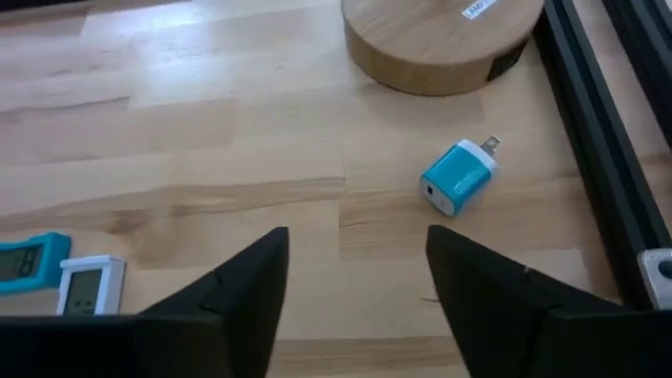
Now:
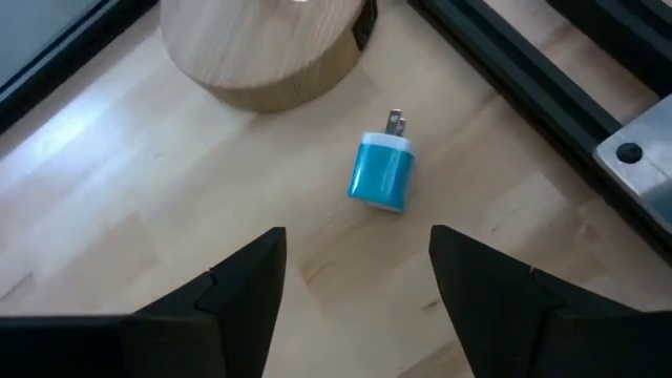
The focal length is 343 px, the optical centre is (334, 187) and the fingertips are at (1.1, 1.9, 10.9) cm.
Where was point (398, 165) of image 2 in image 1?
[477, 175]
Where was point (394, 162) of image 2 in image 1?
[476, 171]
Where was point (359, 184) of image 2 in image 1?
[438, 172]
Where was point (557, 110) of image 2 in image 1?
[625, 209]
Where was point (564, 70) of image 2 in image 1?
[651, 188]
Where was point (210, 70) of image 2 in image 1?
[368, 26]
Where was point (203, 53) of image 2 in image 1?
[373, 10]
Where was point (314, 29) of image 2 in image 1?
[466, 42]
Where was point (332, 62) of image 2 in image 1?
[463, 75]
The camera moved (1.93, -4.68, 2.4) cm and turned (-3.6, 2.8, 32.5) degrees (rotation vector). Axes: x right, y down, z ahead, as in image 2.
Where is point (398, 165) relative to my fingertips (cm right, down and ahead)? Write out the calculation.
Match in image 1: (477, 175)
Lens distortion: small
Without the rotation = (477, 175) rotated by (3.6, -2.8, -32.5) degrees = (426, 85)
Parallax in y = 85 − 165 = -80 px
Pixels from centre = 85 − 187 = -102 px
Depth = (focal length × move down − pixels from centre × move ahead) / parallax = (343 × (-4.68) − (-102) × 2.4) / (-80) = (-1605.24 − (-244.8)) / (-80) = -1360.44 / (-80) = 17.0 cm
Right of the camera = (x − centre x) × depth / focal length = (398 − 334) × 17.0 / 343 = 3.2 cm
Down from the camera = (y − centre y) × depth / focal length = (165 − 187) × 17.0 / 343 = -1.1 cm
From the fingertips = (right, down, depth) − fingertips = (3.2, -1.1, 17.0) − (1.1, 1.9, 10.9) = (2.1, -3.0, 6.1) cm
Between the fingers? no
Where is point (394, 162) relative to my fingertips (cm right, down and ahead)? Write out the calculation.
Match in image 1: (476, 171)
Lens distortion: small
Without the rotation = (476, 171) rotated by (3.6, -2.8, -32.5) degrees = (423, 82)
Parallax in y = 82 − 162 = -80 px
Pixels from centre = 82 − 187 = -105 px
Depth = (focal length × move down − pixels from centre × move ahead) / parallax = (343 × (-4.68) − (-105) × 2.4) / (-80) = (-1605.24 − (-252)) / (-80) = -1353.24 / (-80) = 16.9 cm
Right of the camera = (x − centre x) × depth / focal length = (394 − 334) × 16.9 / 343 = 3.0 cm
Down from the camera = (y − centre y) × depth / focal length = (162 − 187) × 16.9 / 343 = -1.2 cm
From the fingertips = (right, down, depth) − fingertips = (3.0, -1.2, 16.9) − (1.1, 1.9, 10.9) = (1.9, -3.1, 6.0) cm
Between the fingers? no
